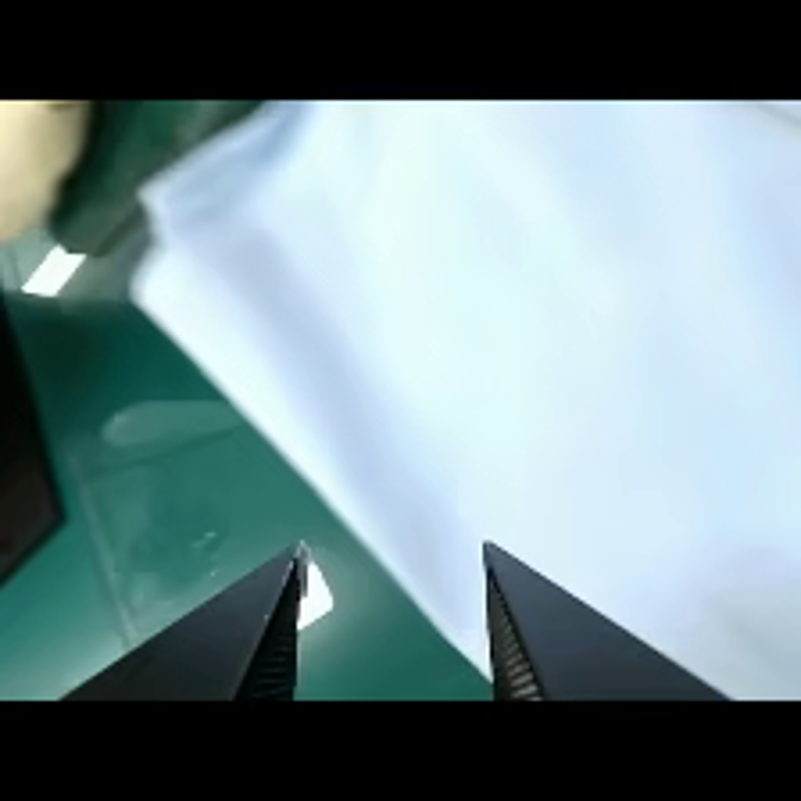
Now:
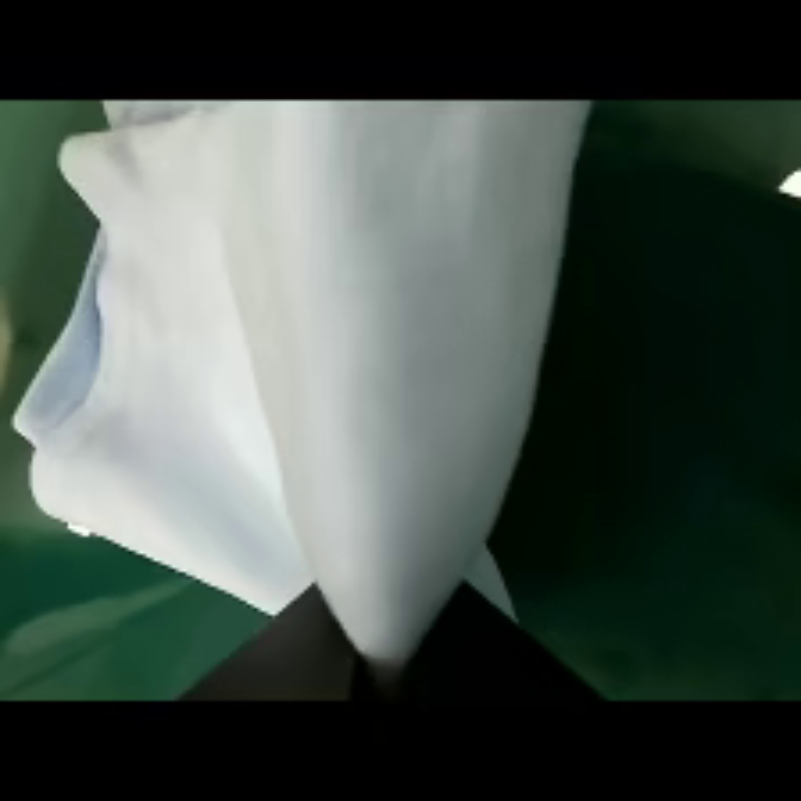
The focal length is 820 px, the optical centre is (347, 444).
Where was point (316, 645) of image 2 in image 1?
on the gripper
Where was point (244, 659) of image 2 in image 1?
on the gripper
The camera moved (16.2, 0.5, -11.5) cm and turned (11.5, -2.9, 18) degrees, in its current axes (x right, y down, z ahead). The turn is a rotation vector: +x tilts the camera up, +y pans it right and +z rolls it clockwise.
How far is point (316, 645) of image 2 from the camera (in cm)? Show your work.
In image 1: it moves with the camera, so can't triangulate
Estimated depth: about 11.9 cm
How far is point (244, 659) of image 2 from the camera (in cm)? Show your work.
In image 1: it moves with the camera, so can't triangulate
Estimated depth: about 11.4 cm
